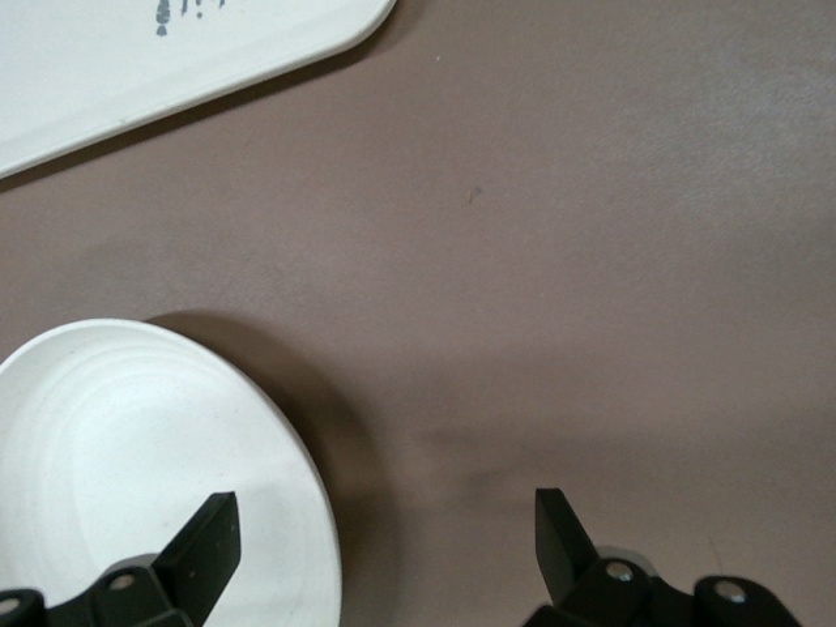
Prompt: Robot, how far are your fingertips from the plate near (144, 456), in cm? Number only.
Response: 13.2

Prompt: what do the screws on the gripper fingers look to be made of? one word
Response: Metal

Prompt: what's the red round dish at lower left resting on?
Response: It's white, on a brownish surface

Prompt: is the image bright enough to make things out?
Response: Yes, bright enough

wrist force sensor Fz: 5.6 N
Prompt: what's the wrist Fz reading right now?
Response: 5.6 N

